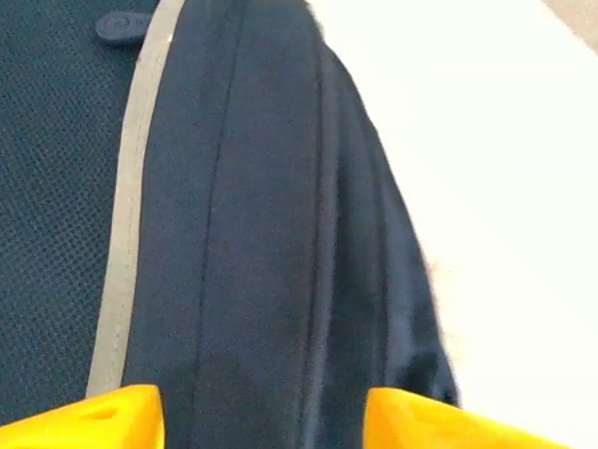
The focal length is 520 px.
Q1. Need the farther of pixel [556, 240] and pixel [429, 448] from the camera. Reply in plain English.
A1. Pixel [556, 240], by depth.

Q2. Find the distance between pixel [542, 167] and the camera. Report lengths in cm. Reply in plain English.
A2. About 42.9 cm from the camera.

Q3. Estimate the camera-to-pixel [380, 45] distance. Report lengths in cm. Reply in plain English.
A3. It's 44.2 cm away.

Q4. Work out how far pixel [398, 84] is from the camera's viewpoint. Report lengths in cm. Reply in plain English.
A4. That's 42.6 cm.

